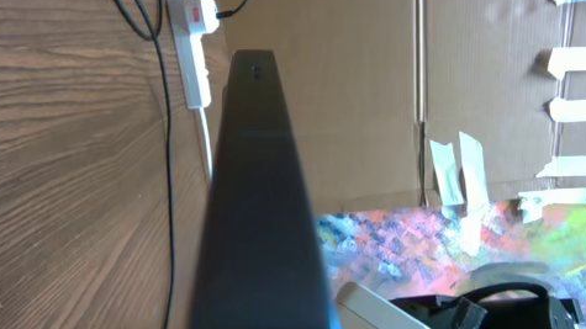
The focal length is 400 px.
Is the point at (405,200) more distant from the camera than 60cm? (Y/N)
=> Y
